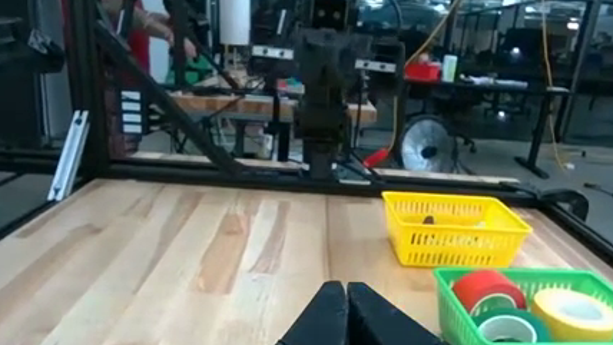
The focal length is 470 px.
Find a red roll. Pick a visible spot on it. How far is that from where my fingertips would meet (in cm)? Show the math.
Where the fingertips would meet: pixel (355, 307), depth ~ 10.9 cm
Red roll: pixel (483, 288), depth ~ 37.6 cm
Ahead = object depth - fingertip depth = 37.6 - 10.9 = 26.7 cm
Right of the fingertips ~ 12.9 cm
Down from the fingertips ~ 3.0 cm
Straight-line distance = sqrt(ahead**2 + right**2 + down**2) = sqrt(26.7**2 + 12.9**2 + 3.0**2) = 29.8 cm
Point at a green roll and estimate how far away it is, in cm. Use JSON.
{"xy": [503, 331], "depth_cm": 36.9}
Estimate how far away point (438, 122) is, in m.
3.403
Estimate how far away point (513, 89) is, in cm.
389.4
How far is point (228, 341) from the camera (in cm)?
38.2
